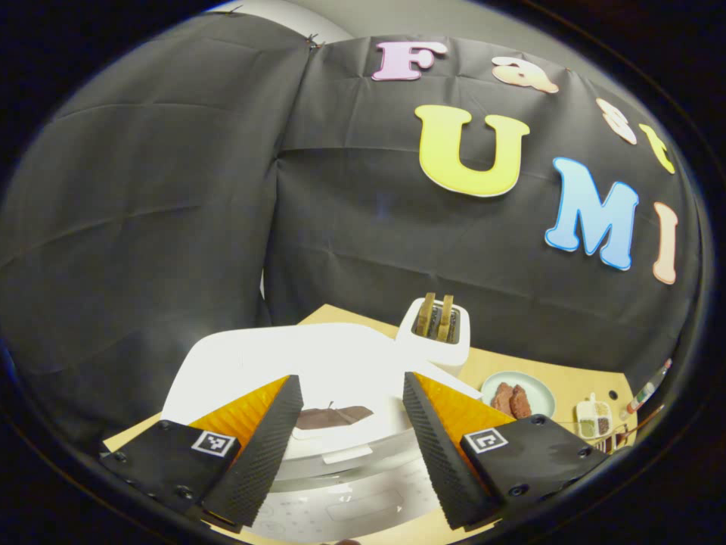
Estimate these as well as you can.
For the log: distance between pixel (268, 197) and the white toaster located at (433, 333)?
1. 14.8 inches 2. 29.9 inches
2.
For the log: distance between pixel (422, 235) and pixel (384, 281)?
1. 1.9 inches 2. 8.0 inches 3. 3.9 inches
2.
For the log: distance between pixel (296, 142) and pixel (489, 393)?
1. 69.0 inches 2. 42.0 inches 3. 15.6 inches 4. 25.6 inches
2.
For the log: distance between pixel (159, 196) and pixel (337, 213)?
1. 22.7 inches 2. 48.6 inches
1.
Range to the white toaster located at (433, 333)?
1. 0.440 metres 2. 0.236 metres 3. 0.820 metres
1.
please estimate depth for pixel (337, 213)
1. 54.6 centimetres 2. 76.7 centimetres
2.
